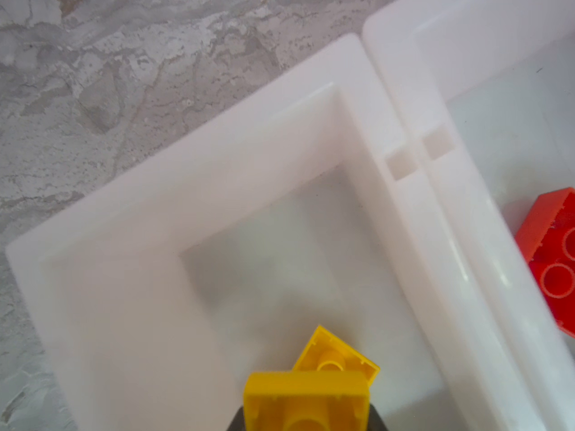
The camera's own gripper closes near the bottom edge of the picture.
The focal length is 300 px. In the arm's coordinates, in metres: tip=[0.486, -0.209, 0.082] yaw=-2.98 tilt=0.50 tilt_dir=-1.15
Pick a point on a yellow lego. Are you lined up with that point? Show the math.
Yellow lego: pixel (328, 354)
Going straight down, the gripper lands at: (306, 422)
Offset right in the picture ≈ 0.004 m
Offset up in the picture ≈ 0.007 m
Picture right, in the arm's axes = (cos(yaw), sin(yaw)) = (cos(-2.98), sin(-2.98)) = (-0.987, -0.161)
Picture up, in the arm's axes = (-sin(yaw), cos(yaw)) = (0.161, -0.987)
Move = offset right × picture right + offset up × picture up = 0.004 × (-0.987, -0.161) + 0.007 × (0.161, -0.987) = (-0.003, -0.008) m
New position = tip + move = (0.486, -0.209) + (-0.003, -0.008) = (0.483, -0.217) m
Length of the move = √((-0.003)² + (-0.008)²) = 0.009 m
Lined up (within 0.02 m)? 0.009 < 0.02, so yes
